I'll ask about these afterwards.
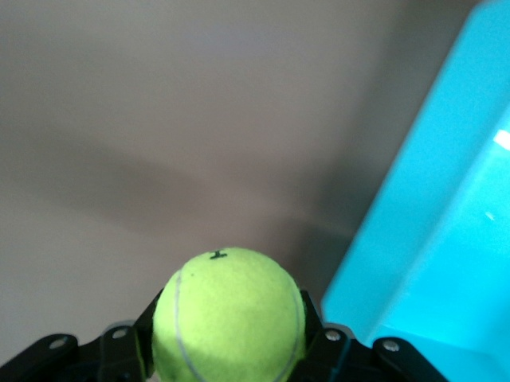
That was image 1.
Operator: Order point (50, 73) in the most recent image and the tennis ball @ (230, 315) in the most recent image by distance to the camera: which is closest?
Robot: tennis ball @ (230, 315) in the most recent image
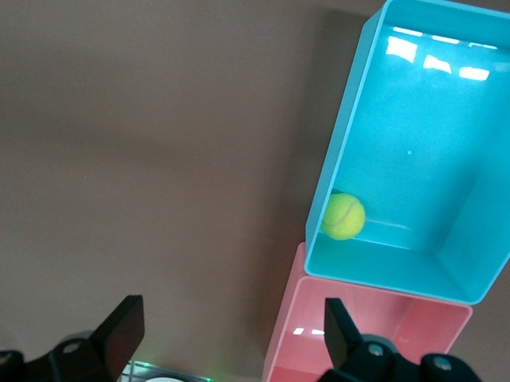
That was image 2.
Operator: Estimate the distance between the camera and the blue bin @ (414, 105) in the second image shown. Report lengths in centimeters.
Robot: 40.8
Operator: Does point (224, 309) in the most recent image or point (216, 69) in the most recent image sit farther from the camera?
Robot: point (224, 309) in the most recent image
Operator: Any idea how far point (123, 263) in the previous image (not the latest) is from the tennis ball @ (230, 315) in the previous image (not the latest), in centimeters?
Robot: 22.9
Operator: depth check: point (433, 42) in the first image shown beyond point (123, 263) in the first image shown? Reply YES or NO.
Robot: NO
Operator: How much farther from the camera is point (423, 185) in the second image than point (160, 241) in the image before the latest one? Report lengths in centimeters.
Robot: 16.0
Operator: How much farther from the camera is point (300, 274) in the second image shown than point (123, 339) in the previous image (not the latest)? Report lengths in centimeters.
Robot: 31.0
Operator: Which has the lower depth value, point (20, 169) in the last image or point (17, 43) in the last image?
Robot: point (17, 43) in the last image
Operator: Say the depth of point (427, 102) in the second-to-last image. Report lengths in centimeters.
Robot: 25.9
